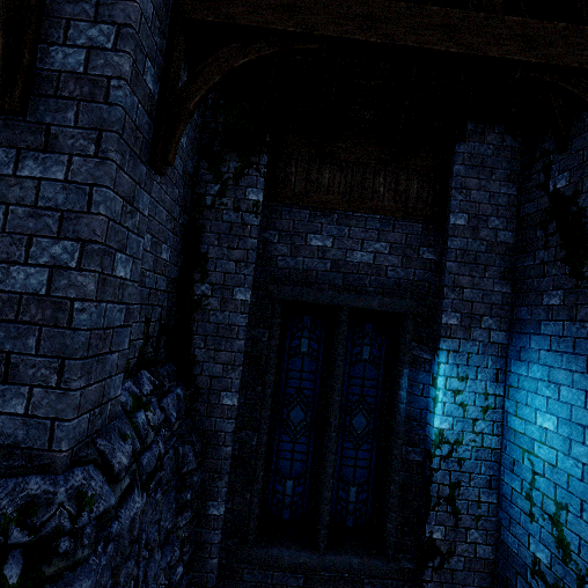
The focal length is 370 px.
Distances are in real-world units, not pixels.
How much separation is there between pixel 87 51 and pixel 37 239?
1.30m

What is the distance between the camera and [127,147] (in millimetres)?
2567

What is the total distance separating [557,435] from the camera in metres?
4.60

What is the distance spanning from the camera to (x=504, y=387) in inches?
216

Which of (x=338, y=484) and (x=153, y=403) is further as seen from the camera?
(x=338, y=484)

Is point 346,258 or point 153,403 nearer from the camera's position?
point 153,403

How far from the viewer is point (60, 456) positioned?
225 cm

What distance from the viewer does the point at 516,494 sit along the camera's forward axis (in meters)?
5.20

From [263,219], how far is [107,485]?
4.10m

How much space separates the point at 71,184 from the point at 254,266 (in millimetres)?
3229

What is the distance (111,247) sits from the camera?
2517 millimetres

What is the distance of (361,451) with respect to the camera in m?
5.96

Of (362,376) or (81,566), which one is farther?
(362,376)

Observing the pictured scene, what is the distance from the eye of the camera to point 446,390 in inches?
214

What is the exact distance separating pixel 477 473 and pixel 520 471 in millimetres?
534

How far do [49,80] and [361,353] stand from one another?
16.9 feet

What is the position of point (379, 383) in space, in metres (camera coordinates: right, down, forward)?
(1.35, 1.43, 6.03)

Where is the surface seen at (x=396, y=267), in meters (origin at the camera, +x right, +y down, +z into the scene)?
(1.58, -0.41, 5.78)

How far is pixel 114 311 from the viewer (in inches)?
106

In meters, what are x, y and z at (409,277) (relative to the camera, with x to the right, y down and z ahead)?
(1.77, -0.27, 5.78)

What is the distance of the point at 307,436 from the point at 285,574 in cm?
187

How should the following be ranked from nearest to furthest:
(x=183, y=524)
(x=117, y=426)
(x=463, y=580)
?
(x=117, y=426)
(x=183, y=524)
(x=463, y=580)

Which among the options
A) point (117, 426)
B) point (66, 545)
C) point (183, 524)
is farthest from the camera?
point (183, 524)
